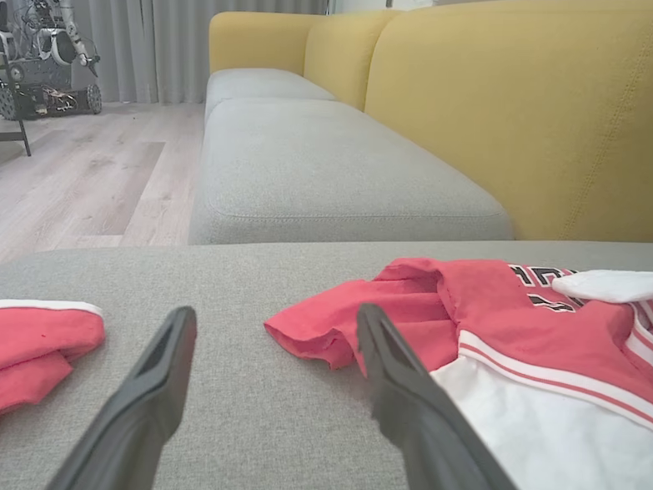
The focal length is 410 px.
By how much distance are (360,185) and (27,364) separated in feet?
1.937

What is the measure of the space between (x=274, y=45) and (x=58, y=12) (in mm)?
1555

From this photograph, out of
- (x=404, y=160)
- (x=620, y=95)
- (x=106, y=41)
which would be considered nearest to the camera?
(x=620, y=95)

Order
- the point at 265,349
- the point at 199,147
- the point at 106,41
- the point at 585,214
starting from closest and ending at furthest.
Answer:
the point at 265,349
the point at 585,214
the point at 199,147
the point at 106,41

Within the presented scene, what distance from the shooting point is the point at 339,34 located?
1.984 meters

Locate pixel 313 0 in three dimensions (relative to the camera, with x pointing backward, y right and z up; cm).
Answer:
(-349.3, -11.2, 199.6)

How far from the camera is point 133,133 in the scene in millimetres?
2442

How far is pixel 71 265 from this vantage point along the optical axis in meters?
0.395

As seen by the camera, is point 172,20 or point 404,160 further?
point 172,20

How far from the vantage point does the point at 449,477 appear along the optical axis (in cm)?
6.2

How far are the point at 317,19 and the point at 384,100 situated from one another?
5.026 feet

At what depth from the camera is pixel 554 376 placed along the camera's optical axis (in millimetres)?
265

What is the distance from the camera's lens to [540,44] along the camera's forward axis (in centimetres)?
79.8

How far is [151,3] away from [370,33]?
96.18 inches

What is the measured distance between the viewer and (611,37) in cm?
67.2

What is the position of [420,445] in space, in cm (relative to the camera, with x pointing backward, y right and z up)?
(-7.1, 1.7, -3.5)

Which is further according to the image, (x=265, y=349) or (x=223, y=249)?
(x=223, y=249)

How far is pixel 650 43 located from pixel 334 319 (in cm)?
65.3

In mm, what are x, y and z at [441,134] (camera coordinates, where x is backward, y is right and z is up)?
(-1089, 284, 273)

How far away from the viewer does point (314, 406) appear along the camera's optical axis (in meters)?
0.254

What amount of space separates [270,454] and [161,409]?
6.78 inches

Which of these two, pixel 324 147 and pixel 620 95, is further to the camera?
pixel 324 147

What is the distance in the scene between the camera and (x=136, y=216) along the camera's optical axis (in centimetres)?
138.1
